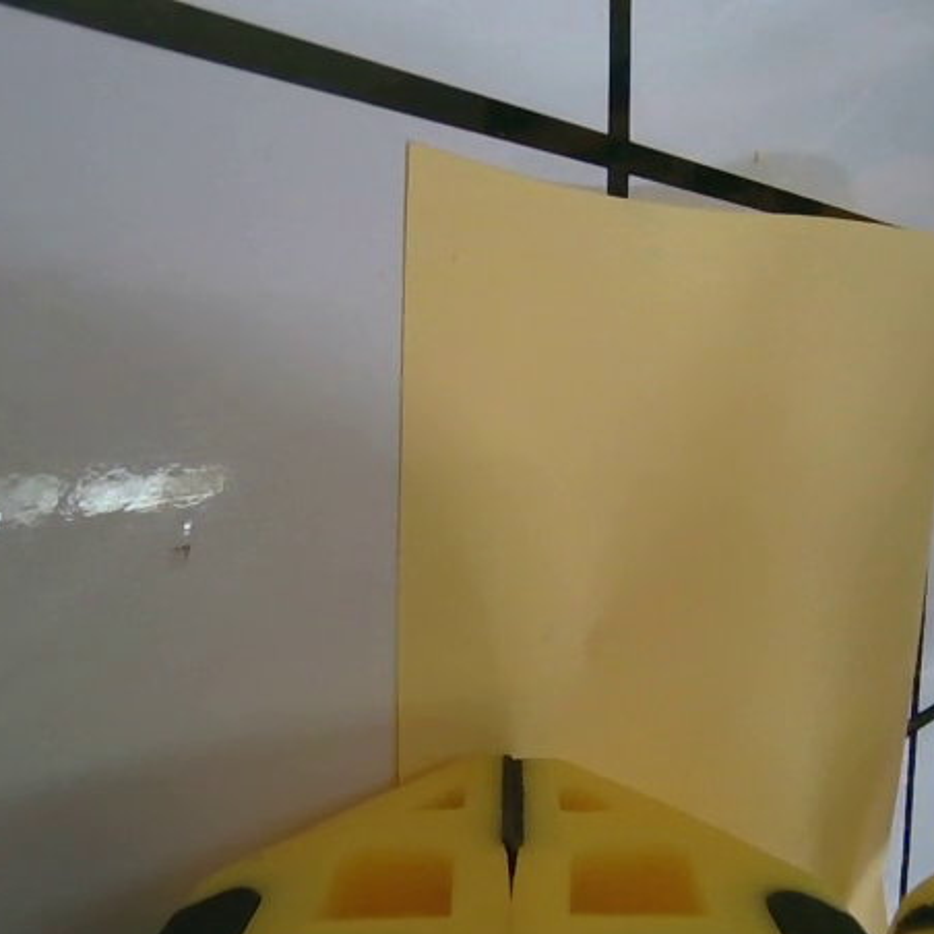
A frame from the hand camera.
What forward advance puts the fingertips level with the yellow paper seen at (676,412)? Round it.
0.03 meters.

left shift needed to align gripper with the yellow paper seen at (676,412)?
no

